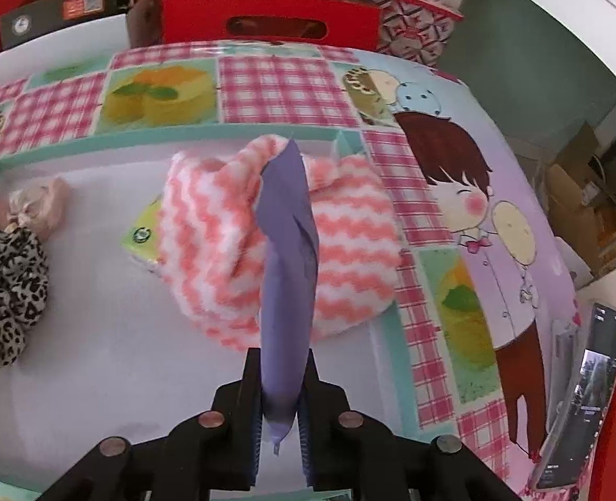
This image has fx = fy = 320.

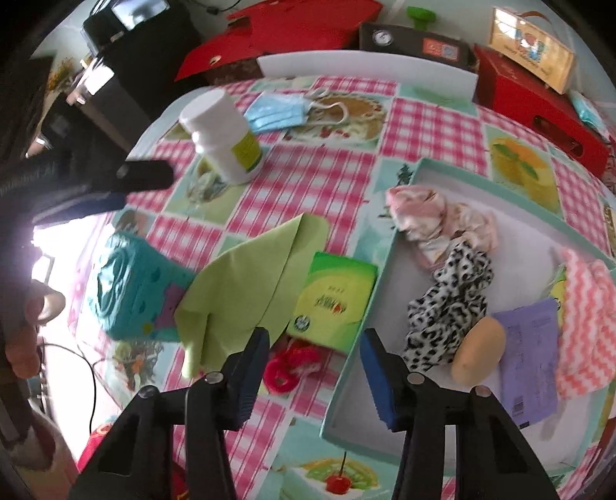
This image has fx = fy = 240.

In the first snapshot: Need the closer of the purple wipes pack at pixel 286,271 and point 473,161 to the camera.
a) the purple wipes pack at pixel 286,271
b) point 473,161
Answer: a)
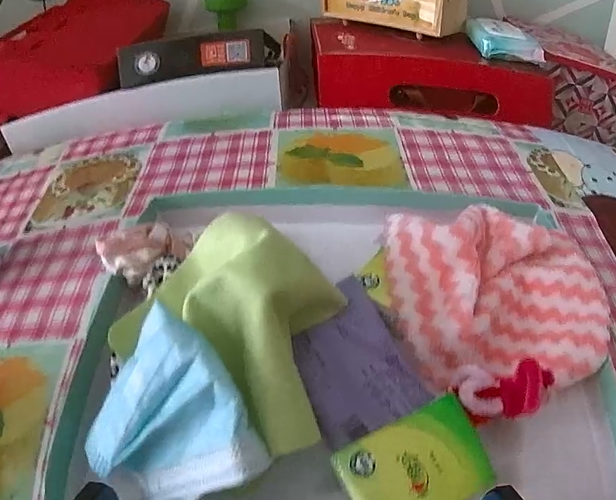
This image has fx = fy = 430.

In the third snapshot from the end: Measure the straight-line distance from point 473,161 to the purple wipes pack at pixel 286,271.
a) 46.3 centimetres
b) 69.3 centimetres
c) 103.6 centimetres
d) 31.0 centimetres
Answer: d)
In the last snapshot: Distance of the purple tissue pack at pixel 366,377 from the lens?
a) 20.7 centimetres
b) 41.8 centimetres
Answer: a)
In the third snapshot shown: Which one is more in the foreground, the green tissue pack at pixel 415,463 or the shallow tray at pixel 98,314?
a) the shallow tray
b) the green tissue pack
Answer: b)
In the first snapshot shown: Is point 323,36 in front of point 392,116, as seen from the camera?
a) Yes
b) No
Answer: b)
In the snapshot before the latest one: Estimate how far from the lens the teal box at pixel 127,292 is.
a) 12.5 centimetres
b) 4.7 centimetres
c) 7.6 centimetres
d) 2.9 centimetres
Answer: a)
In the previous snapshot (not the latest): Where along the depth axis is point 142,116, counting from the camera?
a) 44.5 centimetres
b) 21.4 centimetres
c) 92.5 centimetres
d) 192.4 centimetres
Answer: a)
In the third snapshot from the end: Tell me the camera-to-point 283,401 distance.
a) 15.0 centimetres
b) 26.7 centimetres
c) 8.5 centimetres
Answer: c)
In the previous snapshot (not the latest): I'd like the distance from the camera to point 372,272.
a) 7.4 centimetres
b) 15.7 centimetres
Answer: b)
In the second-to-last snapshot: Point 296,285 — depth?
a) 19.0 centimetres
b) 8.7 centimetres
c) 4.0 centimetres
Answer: a)
